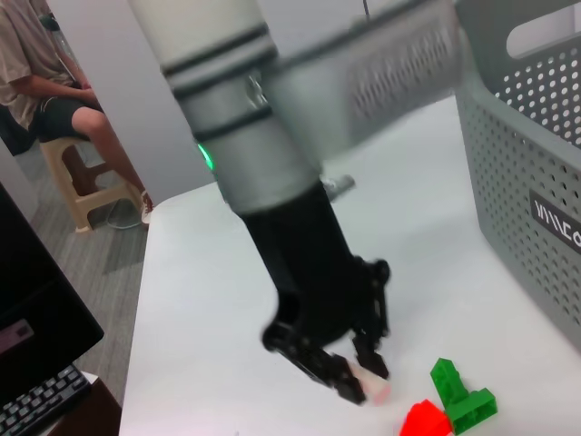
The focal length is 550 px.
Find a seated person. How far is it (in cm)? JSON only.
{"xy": [54, 83], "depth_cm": 214.2}
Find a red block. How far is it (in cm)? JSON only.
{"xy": [425, 421], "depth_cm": 33.8}
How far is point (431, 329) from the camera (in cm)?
41.7
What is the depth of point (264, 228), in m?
0.302
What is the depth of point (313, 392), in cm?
40.1
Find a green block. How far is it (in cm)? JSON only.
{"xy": [457, 394], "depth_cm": 35.0}
